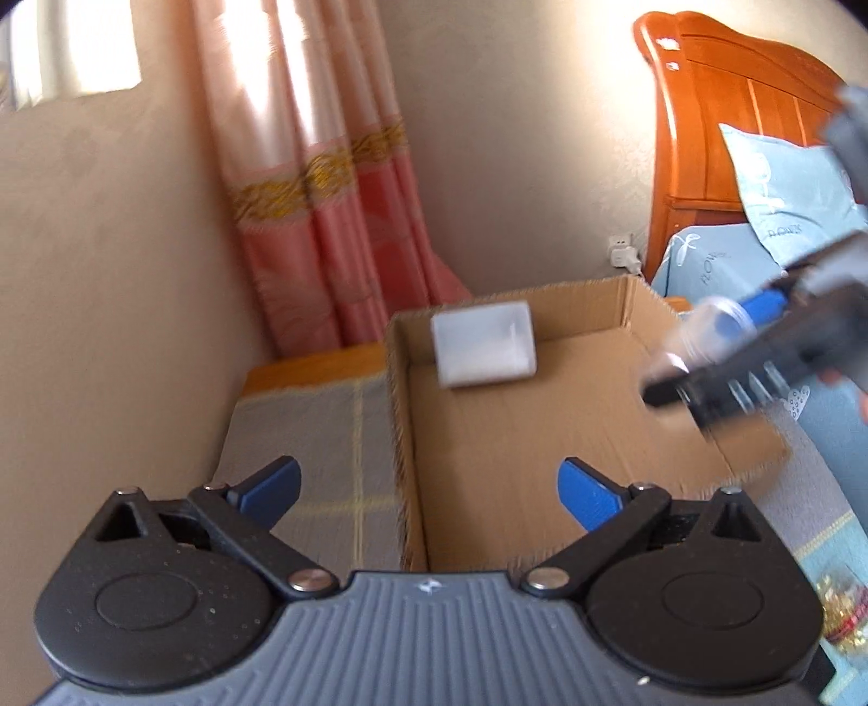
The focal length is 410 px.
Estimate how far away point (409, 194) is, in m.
0.69
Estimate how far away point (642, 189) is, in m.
1.01
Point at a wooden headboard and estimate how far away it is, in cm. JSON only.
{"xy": [715, 74], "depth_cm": 66.6}
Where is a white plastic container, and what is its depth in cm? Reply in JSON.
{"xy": [483, 344], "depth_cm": 32.8}
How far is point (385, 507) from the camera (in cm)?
29.3
